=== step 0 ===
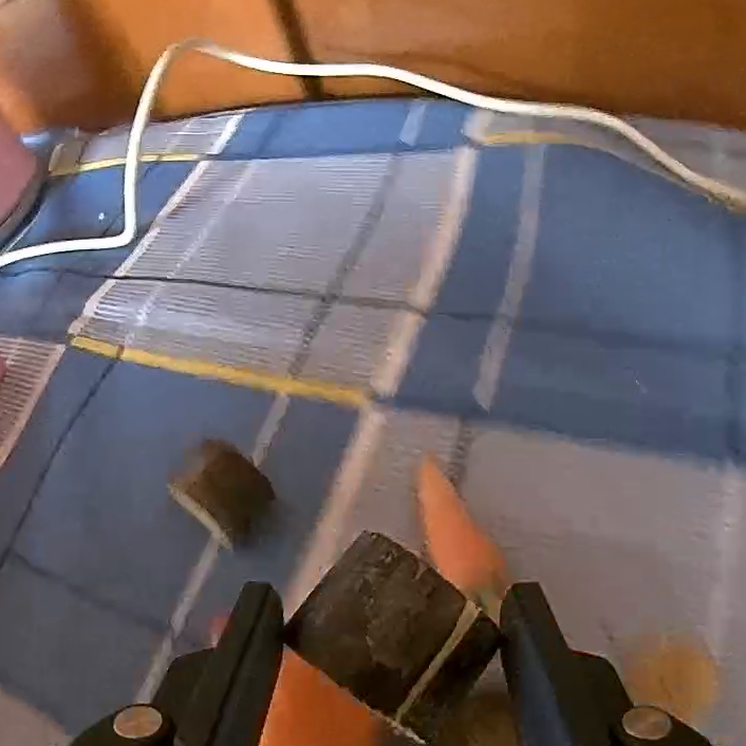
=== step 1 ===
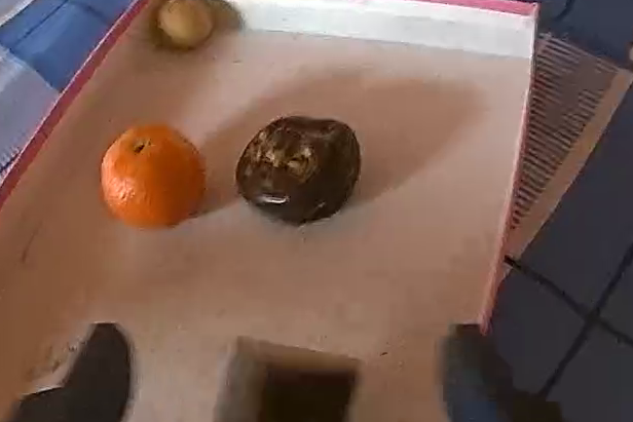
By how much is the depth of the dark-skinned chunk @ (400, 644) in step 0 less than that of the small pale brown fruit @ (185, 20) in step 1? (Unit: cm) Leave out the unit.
18.8
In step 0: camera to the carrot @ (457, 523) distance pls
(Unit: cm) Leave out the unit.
19.7
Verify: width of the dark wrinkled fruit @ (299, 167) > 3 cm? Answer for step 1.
Yes.
